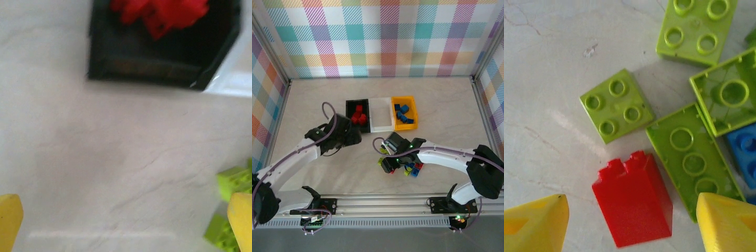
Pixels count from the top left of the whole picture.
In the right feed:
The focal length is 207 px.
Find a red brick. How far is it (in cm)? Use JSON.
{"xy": [633, 210], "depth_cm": 10.7}
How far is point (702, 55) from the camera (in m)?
0.10
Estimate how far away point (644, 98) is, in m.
0.12
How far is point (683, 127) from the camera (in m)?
0.11
